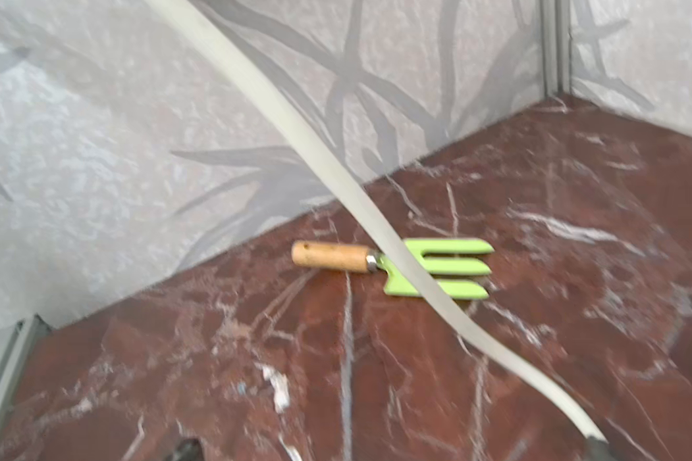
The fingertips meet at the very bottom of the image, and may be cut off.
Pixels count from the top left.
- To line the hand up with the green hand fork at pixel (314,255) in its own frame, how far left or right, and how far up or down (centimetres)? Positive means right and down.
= (-7.6, 14.4)
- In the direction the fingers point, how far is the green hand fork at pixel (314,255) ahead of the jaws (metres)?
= 0.300
